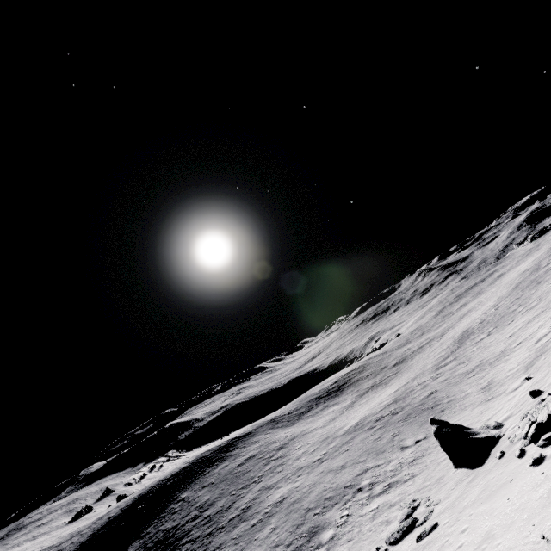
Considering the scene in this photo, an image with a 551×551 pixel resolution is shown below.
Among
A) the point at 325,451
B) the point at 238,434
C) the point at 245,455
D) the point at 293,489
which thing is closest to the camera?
the point at 293,489

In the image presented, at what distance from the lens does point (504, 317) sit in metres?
36.6

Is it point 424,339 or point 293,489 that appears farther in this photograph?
point 424,339

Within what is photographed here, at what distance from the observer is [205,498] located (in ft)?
128

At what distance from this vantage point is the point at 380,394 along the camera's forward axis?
42.0 meters

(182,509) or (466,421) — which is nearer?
(466,421)

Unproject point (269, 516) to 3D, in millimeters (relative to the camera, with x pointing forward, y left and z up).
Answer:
(25078, 588, -21904)

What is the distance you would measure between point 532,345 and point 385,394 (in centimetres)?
2059

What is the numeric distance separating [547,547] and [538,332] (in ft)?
89.0

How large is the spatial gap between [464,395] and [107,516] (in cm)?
6846

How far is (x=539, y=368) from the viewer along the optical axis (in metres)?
18.7

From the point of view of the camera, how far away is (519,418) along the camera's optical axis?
13719 mm

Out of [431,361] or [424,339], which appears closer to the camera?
[431,361]

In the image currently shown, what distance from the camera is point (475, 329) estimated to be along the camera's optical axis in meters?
41.3

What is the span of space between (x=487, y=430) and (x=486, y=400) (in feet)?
23.0

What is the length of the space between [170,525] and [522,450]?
4581cm

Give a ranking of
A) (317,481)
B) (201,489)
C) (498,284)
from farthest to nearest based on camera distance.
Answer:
1. (498,284)
2. (201,489)
3. (317,481)

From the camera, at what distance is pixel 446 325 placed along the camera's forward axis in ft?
215

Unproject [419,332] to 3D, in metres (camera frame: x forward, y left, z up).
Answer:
(77.44, -40.53, -16.09)

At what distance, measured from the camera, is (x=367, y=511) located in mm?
16891

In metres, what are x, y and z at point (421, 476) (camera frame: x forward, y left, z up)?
(16.52, -8.75, -12.05)

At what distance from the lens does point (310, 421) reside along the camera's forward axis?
50625 millimetres

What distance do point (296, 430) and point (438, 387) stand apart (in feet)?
93.5
